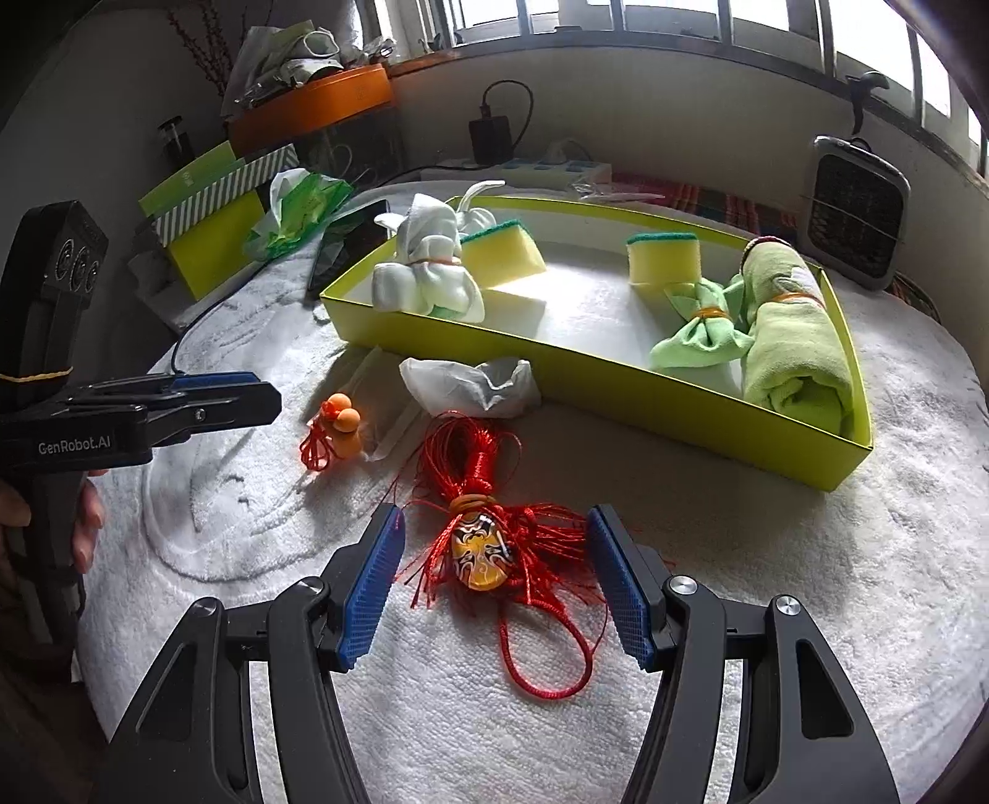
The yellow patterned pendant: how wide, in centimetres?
About 1.7 cm

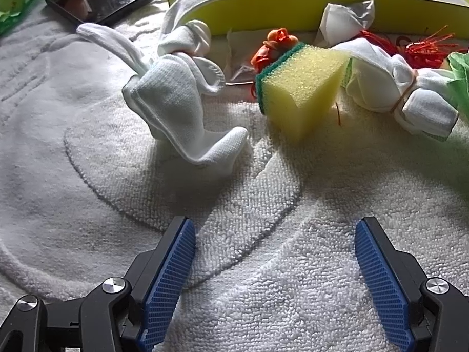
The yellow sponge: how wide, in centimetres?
About 3.4 cm

